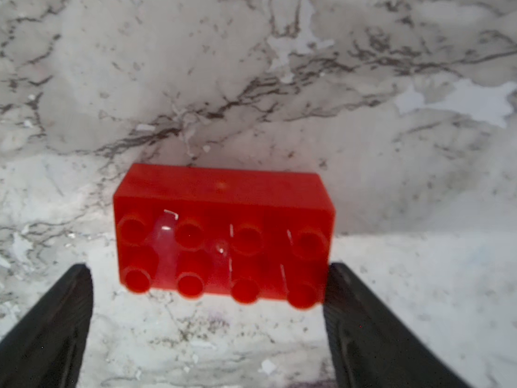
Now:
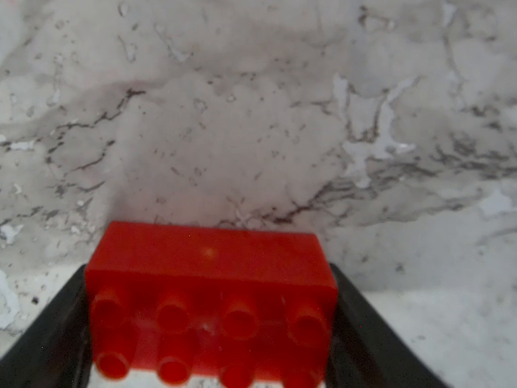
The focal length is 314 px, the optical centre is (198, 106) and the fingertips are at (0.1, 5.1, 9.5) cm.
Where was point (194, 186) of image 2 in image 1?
[133, 81]
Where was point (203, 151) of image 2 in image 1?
[140, 46]
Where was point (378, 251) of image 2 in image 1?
[302, 147]
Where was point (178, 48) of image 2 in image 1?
out of view
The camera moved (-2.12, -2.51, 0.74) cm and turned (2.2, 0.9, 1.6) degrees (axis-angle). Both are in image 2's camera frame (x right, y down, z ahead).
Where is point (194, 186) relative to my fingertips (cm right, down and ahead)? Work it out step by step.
Match in image 1: (133, 81)
Lens distortion: small
Corrected for the turn = (133, 81) rotated by (-2.2, -0.9, -1.6) degrees = (127, 95)
Disparity in y = 95 - 186 = -91 px
Pixels from centre = 95 - 106 = -11 px
Depth = (focal length · move down - pixels from centre · move ahead) / disparity = (314 · (-2.51) - (-11) · 0.74) / (-91) = (-788.14 - (-8.14)) / (-91) = -780 / (-91) = 8.6 cm
Right of the camera ≈ -0.1 cm
Down from the camera ≈ 2.0 cm
From the fingertips = (right, down, depth) - fingertips = (-0.1, 2.0, 8.6) - (0.1, 5.1, 9.5) = (-0.2, -3.1, -0.9) cm
Between the fingers? no
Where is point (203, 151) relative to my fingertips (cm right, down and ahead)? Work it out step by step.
Match in image 1: (140, 46)
Lens distortion: small
Corrected for the turn = (140, 46) rotated by (-2.2, -0.9, -1.6) degrees = (134, 60)
Disparity in y = 60 - 151 = -91 px
Pixels from centre = 60 - 106 = -46 px
Depth = (focal length · move down - pixels from centre · move ahead) / disparity = (314 · (-2.51) - (-46) · 0.74) / (-91) = (-788.14 - (-34.04)) / (-91) = -754.1 / (-91) = 8.3 cm
Right of the camera = (x - centre x) · depth / focal length = (203 - 198) · 8.3 / 314 = 0.1 cm
Down from the camera = (y - centre y) · depth / focal length = (151 - 106) · 8.3 / 314 = 1.2 cm
From the fingertips = (right, down, depth) - fingertips = (0.1, 1.2, 8.3) - (0.1, 5.1, 9.5) = (0.0, -3.9, -1.2) cm
Between the fingers? no
